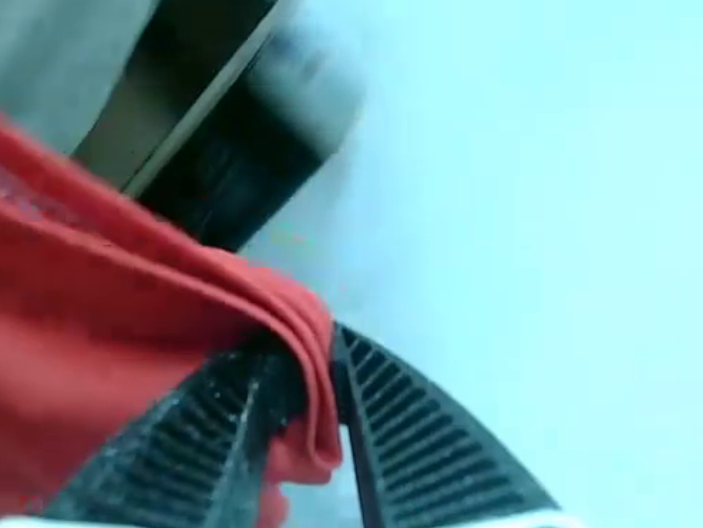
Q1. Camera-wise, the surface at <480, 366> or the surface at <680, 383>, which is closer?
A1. surface at <680, 383>

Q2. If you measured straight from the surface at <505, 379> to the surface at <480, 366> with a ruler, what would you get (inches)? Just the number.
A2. 1.7

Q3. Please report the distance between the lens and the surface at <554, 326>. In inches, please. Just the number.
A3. 29.6

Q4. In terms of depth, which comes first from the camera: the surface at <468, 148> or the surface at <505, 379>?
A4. surface at <505, 379>

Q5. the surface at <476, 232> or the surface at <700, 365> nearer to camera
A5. surface at <700, 365>

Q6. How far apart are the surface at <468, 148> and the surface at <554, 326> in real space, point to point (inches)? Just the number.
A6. 12.5

